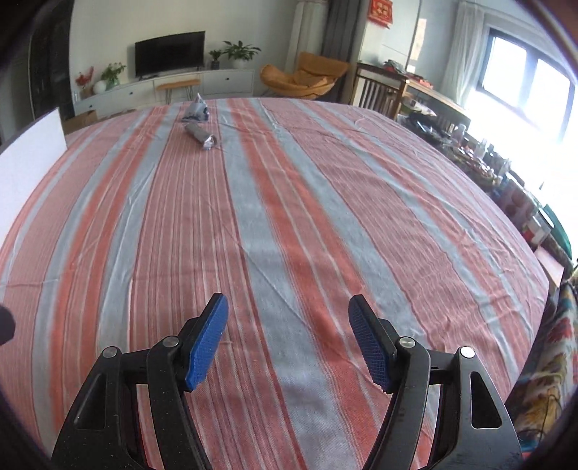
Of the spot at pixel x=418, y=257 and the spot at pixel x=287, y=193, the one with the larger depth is the spot at pixel x=287, y=193.
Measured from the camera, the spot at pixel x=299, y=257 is 16.2 cm away.
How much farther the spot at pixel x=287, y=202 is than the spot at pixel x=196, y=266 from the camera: 6.0 cm.
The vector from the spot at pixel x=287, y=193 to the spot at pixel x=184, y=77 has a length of 270.1 cm.
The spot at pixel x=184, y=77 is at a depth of 185.1 cm.
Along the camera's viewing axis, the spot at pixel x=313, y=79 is 160.4 cm out.
